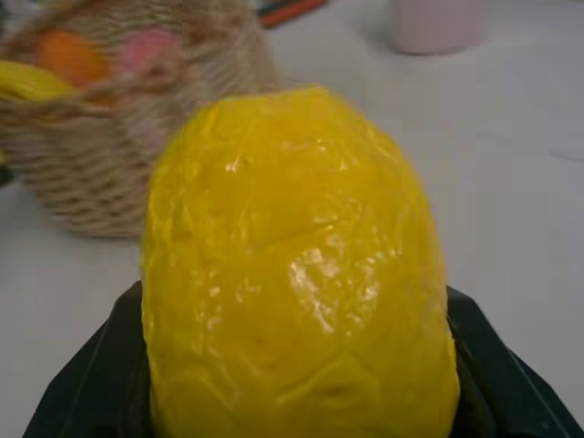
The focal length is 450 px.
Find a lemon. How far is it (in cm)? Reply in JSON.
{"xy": [305, 384], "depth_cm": 5.4}
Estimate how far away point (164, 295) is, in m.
0.06
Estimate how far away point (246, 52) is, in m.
0.26
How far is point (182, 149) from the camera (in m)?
0.07
